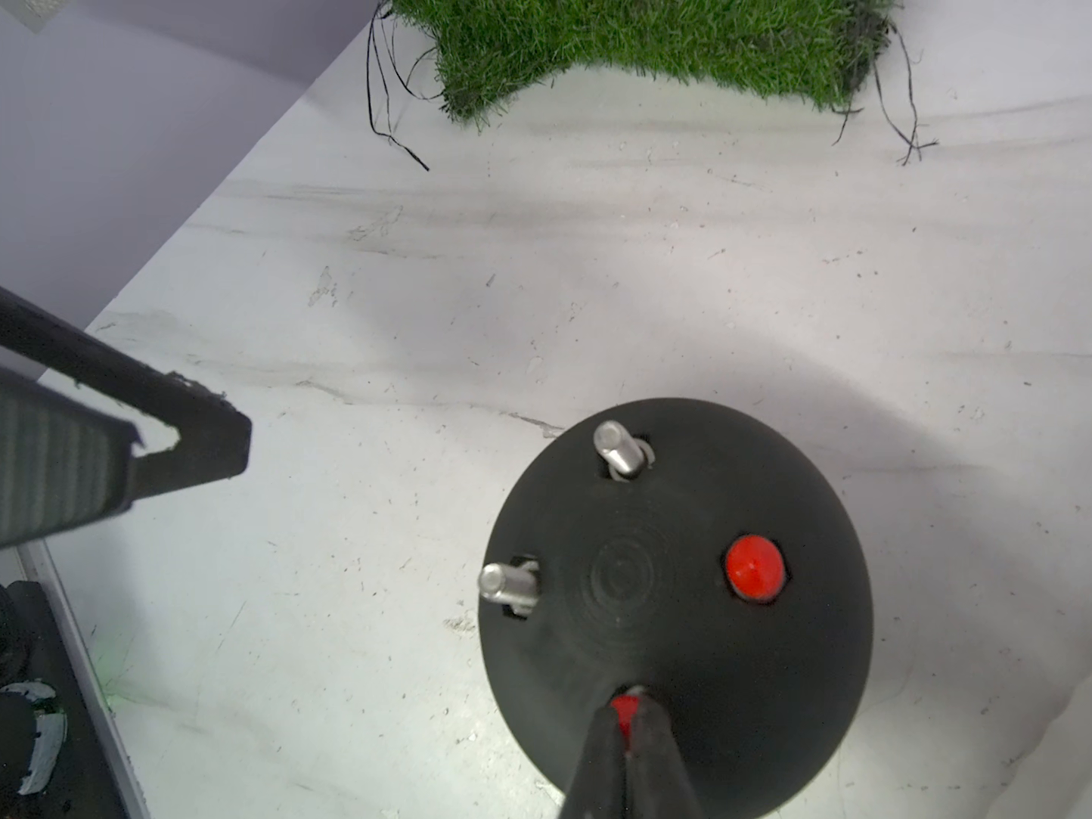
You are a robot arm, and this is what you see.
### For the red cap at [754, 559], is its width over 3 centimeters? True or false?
false

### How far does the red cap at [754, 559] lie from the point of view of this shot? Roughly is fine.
11 centimeters

